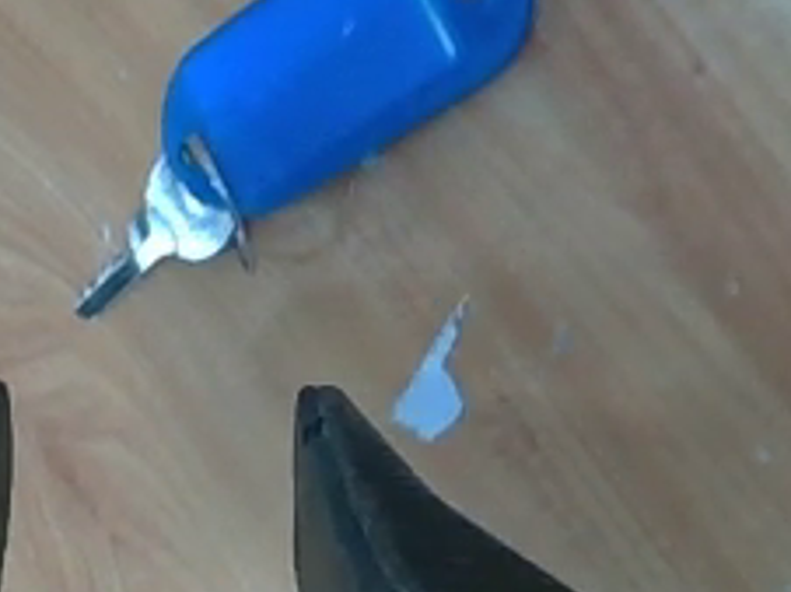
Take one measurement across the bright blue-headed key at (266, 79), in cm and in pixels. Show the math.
Real size ≈ 2.3 cm
Opposite edges: (225, 24), (340, 178)
Apparent size = sqrt((340 - 225)^2 + (178 - 24)^2) = 192 px
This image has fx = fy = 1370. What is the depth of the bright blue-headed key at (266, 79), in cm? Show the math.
Depth = focal length * real size / apparent size = 1370 * 2.3 / 192 = 16.4 cm
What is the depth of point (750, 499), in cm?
13.9
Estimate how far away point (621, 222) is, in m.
0.14
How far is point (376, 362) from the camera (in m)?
0.16
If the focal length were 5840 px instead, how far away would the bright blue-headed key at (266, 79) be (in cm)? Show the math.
Depth = focal length * real size / apparent size = 5840 * 2.3 / 192 = 70.0 cm
